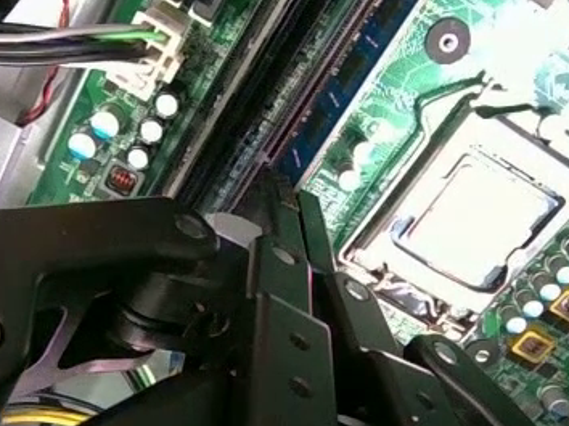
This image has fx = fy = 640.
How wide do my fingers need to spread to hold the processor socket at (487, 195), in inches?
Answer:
2.4 inches
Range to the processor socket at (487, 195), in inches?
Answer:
7.3 inches
